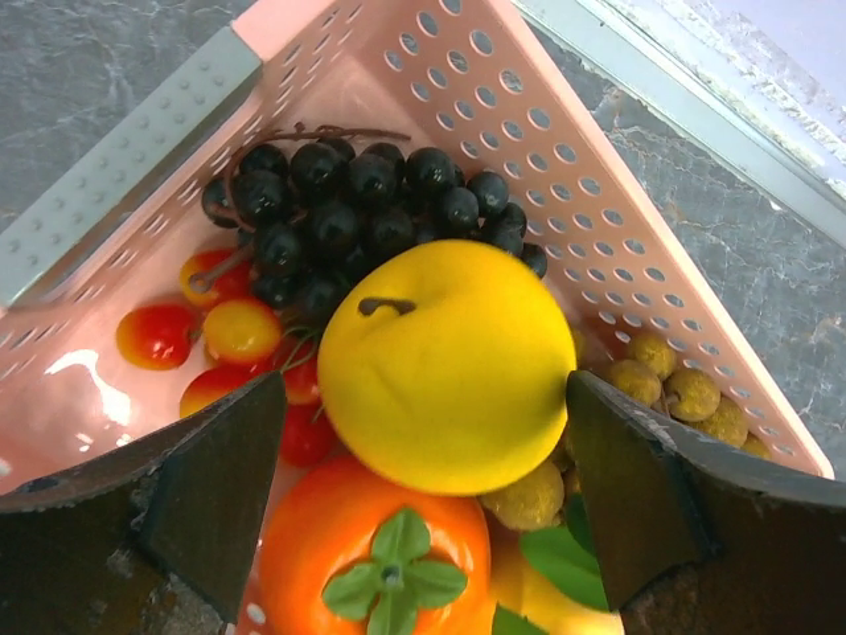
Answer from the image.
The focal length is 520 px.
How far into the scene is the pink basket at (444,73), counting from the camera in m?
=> 0.182m
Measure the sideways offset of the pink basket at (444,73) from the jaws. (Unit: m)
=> right: 0.008m
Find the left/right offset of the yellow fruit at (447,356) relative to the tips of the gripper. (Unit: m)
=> right: 0.007m
